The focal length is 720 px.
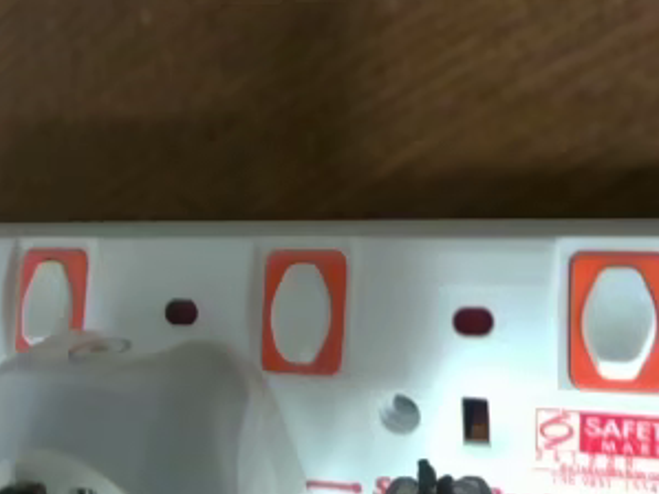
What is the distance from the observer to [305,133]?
0.149m

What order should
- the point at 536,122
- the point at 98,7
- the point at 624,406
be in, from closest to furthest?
the point at 624,406 → the point at 536,122 → the point at 98,7

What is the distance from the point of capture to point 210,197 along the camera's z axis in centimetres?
16.0

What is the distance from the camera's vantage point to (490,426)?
11.6 centimetres

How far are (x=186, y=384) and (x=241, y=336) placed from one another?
20 mm

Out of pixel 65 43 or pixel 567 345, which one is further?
pixel 65 43

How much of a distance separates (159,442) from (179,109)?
78 mm

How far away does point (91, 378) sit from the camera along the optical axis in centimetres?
11.2

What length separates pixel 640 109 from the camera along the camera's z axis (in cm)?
12.2

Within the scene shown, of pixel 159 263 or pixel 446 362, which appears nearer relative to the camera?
pixel 446 362

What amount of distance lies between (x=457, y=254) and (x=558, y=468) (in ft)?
0.128

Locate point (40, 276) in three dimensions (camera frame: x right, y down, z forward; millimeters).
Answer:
(-57, 6, 153)

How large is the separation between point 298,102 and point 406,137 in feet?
0.078

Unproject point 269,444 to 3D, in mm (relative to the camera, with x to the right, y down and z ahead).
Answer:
(-10, 34, 124)

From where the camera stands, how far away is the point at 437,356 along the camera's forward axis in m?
0.119

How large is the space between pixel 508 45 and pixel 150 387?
0.085m

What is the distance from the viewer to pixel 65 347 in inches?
4.97

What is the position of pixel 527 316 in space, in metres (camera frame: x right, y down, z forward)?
(0.032, 0.011, 0.113)

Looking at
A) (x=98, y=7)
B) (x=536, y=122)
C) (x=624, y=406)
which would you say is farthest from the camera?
(x=98, y=7)

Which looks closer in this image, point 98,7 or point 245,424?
point 245,424

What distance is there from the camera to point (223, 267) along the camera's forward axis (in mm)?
136

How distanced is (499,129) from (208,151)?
0.207 ft

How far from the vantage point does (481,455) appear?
0.117 m
